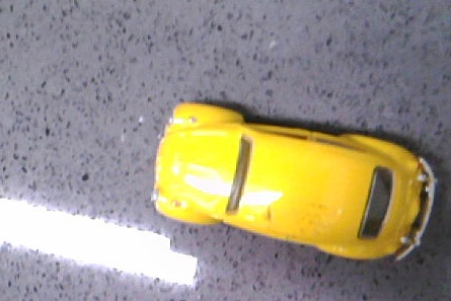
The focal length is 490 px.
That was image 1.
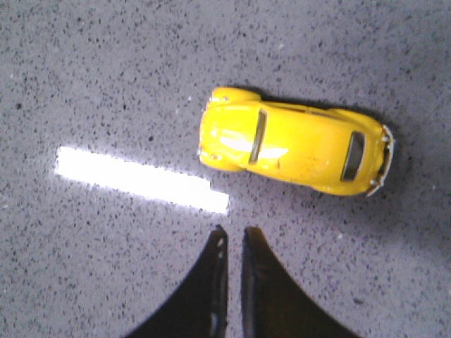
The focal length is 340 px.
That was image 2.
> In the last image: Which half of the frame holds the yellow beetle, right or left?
right
